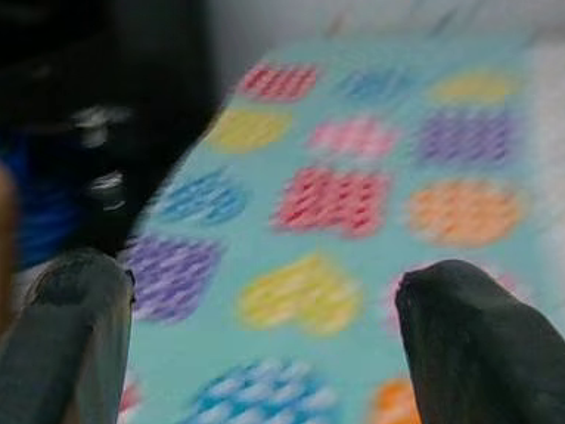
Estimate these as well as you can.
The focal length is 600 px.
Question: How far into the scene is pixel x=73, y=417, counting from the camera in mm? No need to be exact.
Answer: 60 millimetres

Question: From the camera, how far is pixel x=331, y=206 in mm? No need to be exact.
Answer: 742 millimetres

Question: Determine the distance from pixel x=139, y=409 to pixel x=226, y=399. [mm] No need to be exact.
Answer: 79 millimetres

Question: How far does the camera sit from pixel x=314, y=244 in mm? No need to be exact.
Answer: 684 millimetres

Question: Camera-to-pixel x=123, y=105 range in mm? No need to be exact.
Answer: 1031 millimetres

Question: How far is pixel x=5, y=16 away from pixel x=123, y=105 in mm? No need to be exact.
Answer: 232 millimetres

